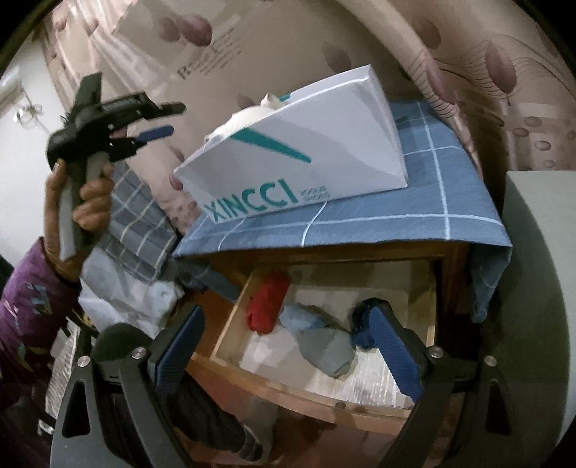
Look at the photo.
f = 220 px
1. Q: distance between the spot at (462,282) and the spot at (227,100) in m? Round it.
0.70 m
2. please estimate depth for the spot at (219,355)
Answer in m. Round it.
0.38 m
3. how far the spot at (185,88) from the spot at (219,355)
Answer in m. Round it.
0.73 m
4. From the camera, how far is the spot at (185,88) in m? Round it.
0.51 m
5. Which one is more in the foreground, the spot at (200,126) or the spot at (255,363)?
the spot at (255,363)
